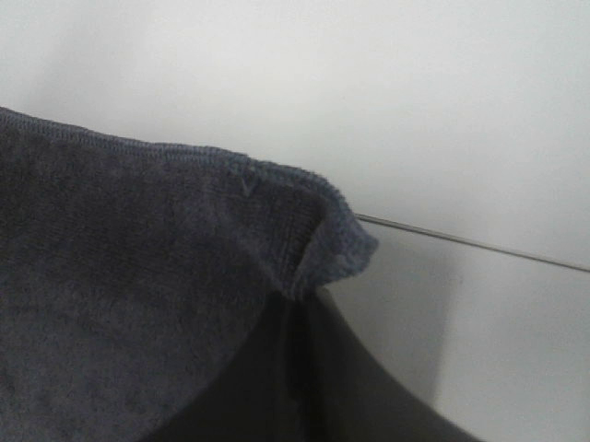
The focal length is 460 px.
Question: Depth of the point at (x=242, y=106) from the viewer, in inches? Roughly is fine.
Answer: 11 in

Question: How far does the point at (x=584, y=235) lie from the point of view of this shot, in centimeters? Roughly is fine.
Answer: 22 cm

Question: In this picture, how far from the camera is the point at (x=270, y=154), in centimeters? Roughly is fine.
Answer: 27 cm

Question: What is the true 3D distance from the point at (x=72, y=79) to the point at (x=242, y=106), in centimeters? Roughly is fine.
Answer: 13 cm

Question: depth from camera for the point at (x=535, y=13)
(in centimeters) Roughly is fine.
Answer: 26 cm

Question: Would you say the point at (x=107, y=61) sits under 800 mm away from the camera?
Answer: yes

